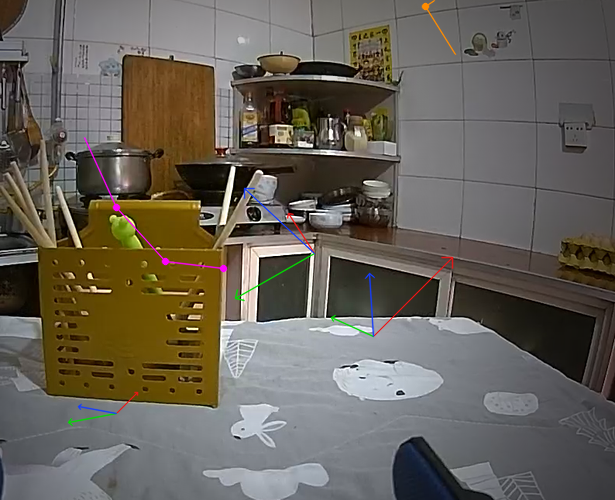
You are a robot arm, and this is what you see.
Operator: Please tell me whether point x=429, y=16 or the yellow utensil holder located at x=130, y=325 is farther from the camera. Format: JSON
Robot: {"value": "point x=429, y=16"}
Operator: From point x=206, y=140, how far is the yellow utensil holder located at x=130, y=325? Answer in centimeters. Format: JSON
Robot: {"value_cm": 174}
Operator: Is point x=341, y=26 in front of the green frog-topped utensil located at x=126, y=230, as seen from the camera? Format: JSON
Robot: {"value": false}
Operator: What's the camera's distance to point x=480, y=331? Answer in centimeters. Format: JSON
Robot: {"value_cm": 64}
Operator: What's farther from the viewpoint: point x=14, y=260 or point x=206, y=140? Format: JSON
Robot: {"value": "point x=206, y=140"}
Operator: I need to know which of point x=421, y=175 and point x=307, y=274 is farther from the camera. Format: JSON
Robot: {"value": "point x=421, y=175"}
